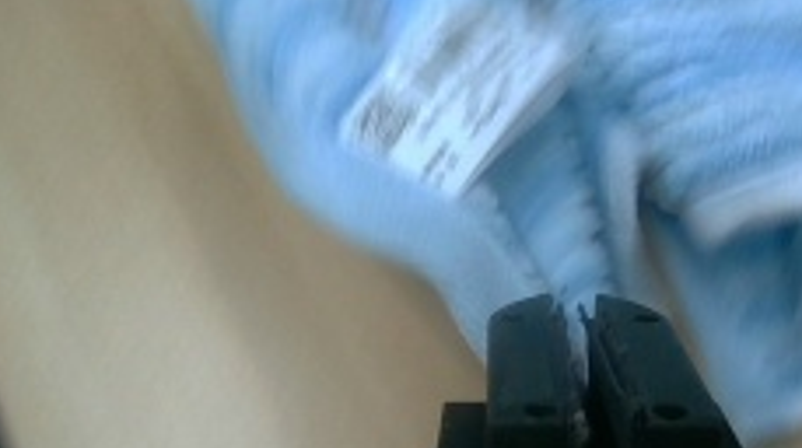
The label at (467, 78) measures 4 cm across.
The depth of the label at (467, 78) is 14 cm.
